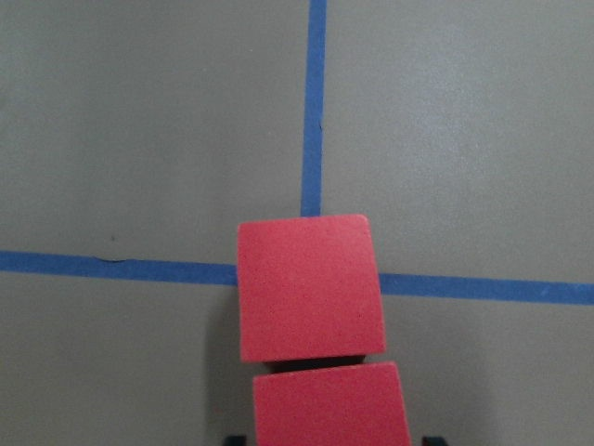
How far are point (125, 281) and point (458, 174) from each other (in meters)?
0.173

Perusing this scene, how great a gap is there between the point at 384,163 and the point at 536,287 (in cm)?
9.2

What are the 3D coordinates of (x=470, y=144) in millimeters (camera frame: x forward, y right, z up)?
(222, 90, 40)

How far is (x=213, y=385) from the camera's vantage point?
19.0cm

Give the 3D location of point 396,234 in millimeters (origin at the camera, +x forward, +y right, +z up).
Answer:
(209, 49, -6)

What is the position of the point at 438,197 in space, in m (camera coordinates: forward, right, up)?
(0.214, 0.071, 0.012)

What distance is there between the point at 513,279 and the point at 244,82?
6.75 inches

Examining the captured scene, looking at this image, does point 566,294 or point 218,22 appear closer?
point 566,294

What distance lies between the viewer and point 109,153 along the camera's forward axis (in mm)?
227

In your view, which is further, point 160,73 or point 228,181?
point 160,73

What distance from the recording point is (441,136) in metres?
0.224

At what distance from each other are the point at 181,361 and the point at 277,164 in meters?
0.106

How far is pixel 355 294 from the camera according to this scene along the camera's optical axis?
6.11 inches

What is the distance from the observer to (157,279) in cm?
20.6

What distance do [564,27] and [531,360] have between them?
0.614ft

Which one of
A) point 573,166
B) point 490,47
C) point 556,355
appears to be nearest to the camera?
point 556,355

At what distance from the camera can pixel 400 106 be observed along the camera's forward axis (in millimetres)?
230

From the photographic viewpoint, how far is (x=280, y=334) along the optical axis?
15.2 centimetres

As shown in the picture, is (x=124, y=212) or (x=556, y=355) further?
(x=124, y=212)

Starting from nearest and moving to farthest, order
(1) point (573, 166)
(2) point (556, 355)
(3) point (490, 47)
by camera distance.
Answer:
1. (2) point (556, 355)
2. (1) point (573, 166)
3. (3) point (490, 47)

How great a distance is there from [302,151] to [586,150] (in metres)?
0.146

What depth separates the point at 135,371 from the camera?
0.193 meters

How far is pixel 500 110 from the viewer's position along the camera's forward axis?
0.748 feet
